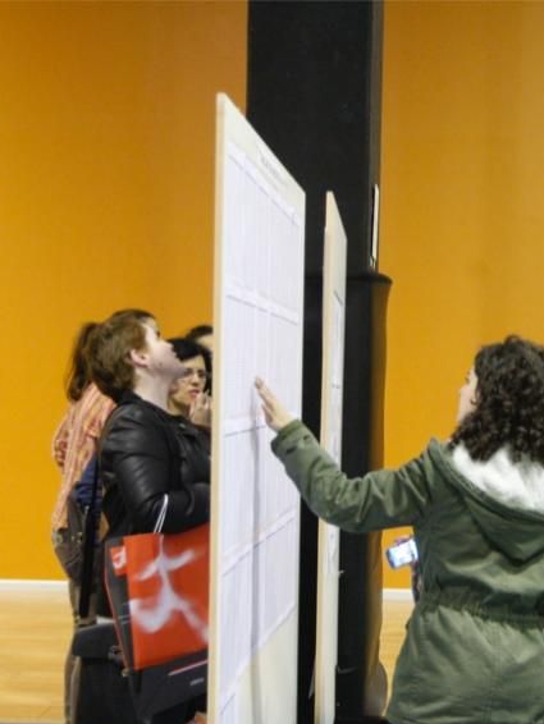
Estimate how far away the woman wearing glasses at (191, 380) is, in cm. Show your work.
Edge pixels: (189, 338), (189, 421)
Actual size ≈ 24.5 cm
Size in the image = 421 − 338 = 83 px
Focal length ≈ 1230 px
Distance from the camera = focal length × actual size ÷ size in the image = 1230 × 24.5 ÷ 83 = 363.1 cm
